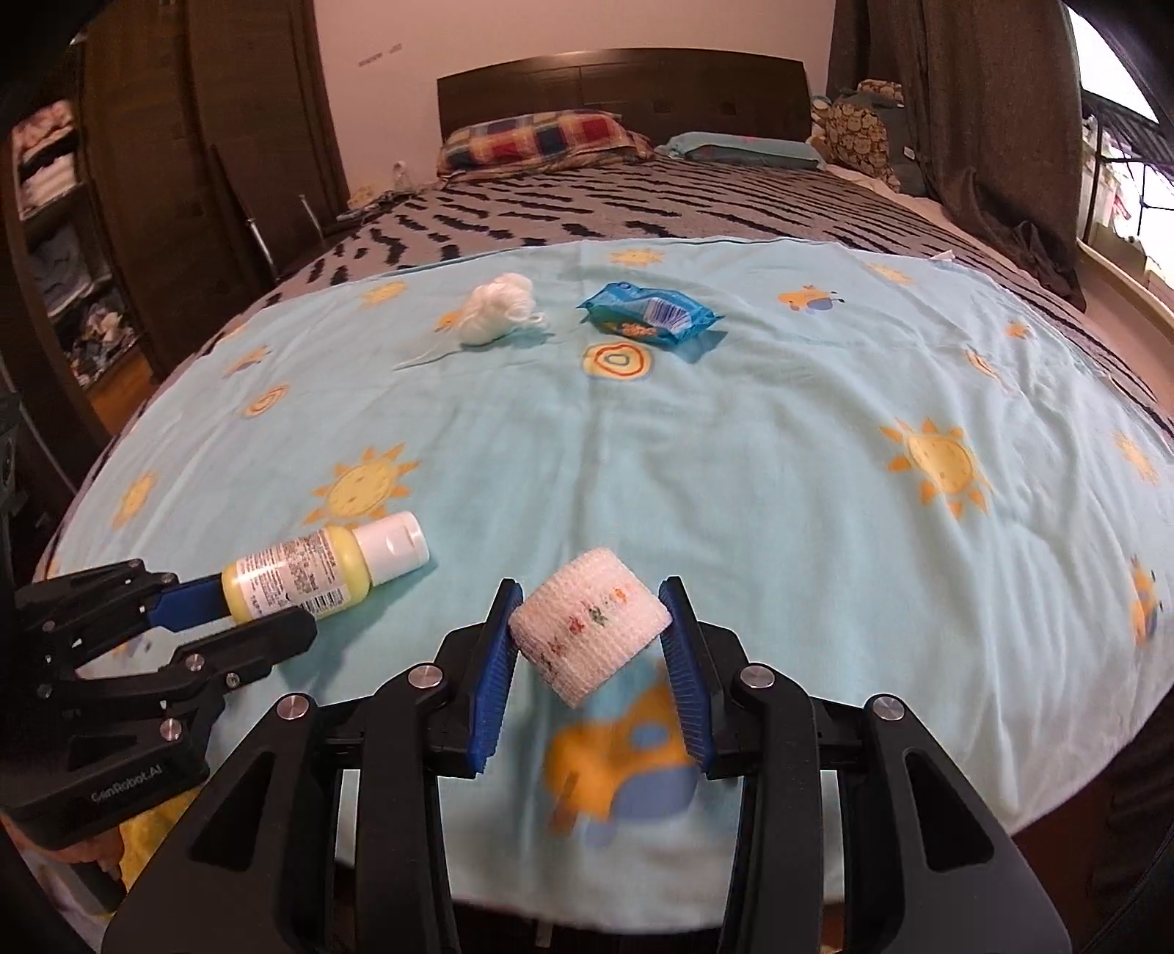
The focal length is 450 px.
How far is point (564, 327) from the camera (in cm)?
31.0
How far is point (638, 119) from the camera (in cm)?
130.5
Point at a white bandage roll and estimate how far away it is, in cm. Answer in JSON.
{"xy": [587, 630], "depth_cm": 9.2}
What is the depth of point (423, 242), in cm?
66.9
